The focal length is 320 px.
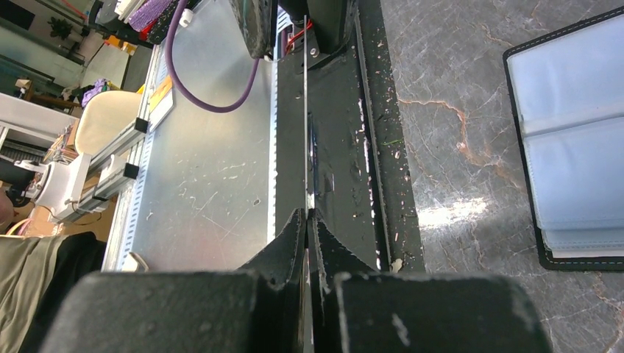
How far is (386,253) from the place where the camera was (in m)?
0.256

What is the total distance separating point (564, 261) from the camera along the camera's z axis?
0.178 meters

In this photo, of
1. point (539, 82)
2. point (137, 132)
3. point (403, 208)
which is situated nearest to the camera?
point (539, 82)

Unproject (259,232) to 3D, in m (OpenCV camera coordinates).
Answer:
(-0.056, 0.061, 0.351)

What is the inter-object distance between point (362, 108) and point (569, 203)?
18.5cm

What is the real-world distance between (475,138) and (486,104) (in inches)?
1.11

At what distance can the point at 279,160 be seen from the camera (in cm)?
36.5

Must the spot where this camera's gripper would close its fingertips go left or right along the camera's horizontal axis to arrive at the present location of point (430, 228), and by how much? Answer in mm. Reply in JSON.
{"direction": "right", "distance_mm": 90}

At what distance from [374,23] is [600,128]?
23.3cm

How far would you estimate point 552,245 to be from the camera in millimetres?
180

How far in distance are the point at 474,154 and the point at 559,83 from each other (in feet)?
0.216

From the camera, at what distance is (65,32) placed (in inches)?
202.53

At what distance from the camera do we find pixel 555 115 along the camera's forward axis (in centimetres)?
19.7

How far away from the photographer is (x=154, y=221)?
1.705 feet

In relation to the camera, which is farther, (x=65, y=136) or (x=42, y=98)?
(x=42, y=98)

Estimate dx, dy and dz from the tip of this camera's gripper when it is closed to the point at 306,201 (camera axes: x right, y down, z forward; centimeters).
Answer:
(-0.3, 0.7, 16.7)

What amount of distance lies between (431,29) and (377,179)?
0.147 metres

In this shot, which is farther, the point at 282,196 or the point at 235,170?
the point at 235,170

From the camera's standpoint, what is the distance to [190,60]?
0.638m

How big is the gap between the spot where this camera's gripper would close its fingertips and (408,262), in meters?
0.128

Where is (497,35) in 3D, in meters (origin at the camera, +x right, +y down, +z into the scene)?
(0.147, -0.112, 0.247)

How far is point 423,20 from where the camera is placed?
0.299m

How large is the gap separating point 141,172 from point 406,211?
0.550 meters

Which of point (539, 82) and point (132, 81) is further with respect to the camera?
point (132, 81)

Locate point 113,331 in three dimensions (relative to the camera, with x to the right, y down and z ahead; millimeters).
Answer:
(-19, 14, 30)

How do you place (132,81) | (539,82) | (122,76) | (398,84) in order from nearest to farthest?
(539,82)
(398,84)
(132,81)
(122,76)

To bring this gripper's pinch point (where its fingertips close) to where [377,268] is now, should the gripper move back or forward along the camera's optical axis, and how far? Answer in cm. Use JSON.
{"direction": "forward", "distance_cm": 10.1}
